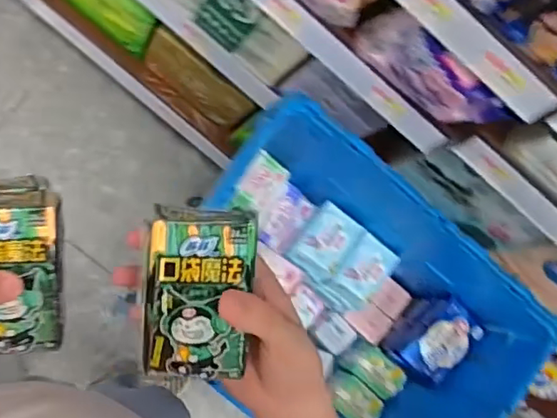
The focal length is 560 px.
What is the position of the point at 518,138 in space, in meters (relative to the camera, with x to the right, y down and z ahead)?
(0.315, -0.091, 0.894)

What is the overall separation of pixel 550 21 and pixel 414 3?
0.470ft

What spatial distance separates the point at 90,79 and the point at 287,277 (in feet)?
2.598

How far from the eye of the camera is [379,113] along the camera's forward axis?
991 millimetres

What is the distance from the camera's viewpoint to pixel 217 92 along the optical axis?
4.161 feet

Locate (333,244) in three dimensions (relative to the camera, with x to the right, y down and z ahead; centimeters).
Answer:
(8.6, 6.5, 101.2)

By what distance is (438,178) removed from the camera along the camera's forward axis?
111.9cm

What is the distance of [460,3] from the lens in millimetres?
752

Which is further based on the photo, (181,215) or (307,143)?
(307,143)

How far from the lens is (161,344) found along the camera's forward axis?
1.106 ft

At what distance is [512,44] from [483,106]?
9.6 centimetres

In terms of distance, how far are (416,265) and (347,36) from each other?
0.436 m

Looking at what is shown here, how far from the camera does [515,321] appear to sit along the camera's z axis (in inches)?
39.86

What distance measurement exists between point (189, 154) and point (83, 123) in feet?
0.973

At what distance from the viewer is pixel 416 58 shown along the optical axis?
33.03 inches

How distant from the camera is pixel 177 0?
1.042m

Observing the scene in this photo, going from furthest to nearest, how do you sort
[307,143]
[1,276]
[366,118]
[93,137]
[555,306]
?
[93,137], [555,306], [366,118], [307,143], [1,276]

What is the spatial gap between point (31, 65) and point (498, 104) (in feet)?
3.624

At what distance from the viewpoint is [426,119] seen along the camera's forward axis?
94.6 cm

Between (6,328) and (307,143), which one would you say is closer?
(6,328)

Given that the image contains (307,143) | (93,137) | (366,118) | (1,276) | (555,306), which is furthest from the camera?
(93,137)

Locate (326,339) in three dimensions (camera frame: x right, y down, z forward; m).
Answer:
(0.083, 0.246, 1.080)

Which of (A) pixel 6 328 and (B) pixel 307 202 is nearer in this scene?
(A) pixel 6 328
